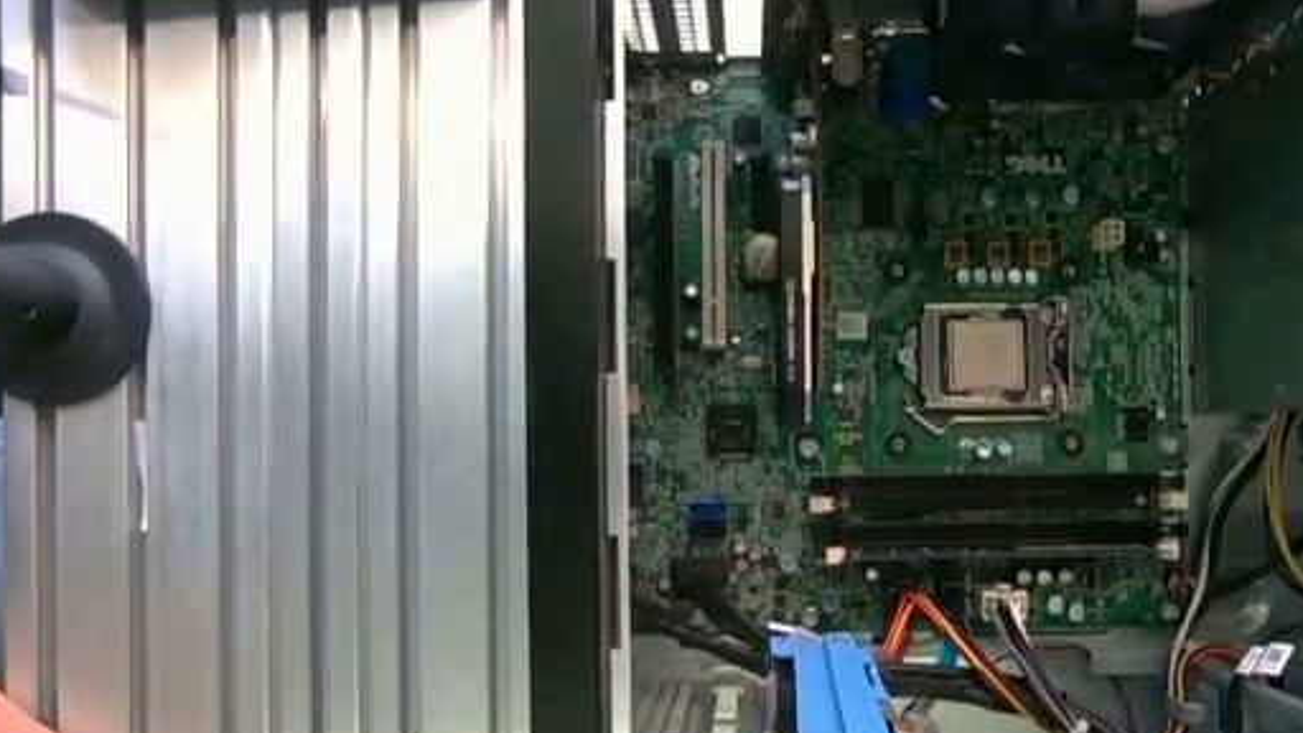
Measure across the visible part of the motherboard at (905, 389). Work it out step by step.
True span ≈ 20.3 cm
Edges: (905, 113), (905, 586)
Span in the image = 586 - 113 = 473 px
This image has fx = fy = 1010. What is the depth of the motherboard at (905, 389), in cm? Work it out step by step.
Depth = focal length × true span / span in the image = 1010 × 20.3 / 473 = 43.3 cm
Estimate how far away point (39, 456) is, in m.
0.437
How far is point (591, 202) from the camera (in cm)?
27.3
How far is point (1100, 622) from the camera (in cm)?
43.6
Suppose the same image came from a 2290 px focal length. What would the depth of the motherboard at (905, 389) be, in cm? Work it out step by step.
Depth = focal length × true span / span in the image = 2290 × 20.3 / 473 = 98.3 cm
